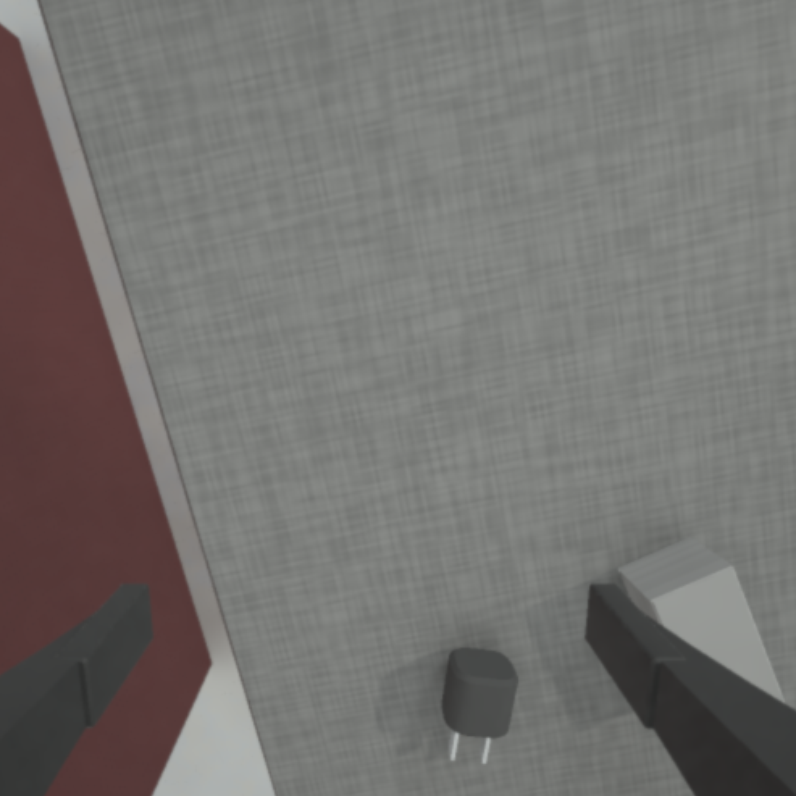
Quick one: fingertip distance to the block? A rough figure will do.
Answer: Close to 142mm.
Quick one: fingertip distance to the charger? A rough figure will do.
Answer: Close to 117mm.
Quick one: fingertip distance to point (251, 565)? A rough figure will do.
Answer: Close to 117mm.
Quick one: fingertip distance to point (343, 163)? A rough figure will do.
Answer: Close to 151mm.
